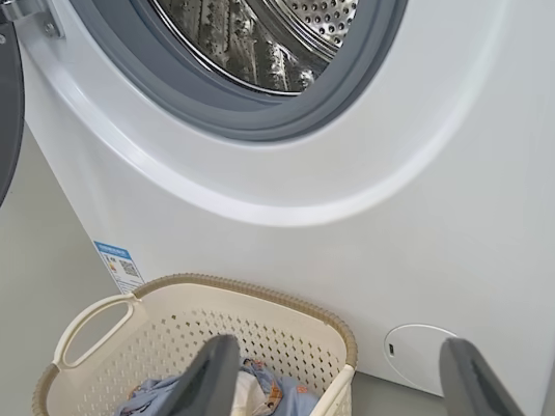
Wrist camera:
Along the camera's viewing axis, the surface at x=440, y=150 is 352 mm out.
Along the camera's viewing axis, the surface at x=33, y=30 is 519 mm out.
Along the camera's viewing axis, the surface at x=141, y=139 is 538 mm out.
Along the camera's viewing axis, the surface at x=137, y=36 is 498 mm out.
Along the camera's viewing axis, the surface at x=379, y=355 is 511 mm out.
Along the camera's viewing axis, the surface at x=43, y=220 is 1038 mm out.
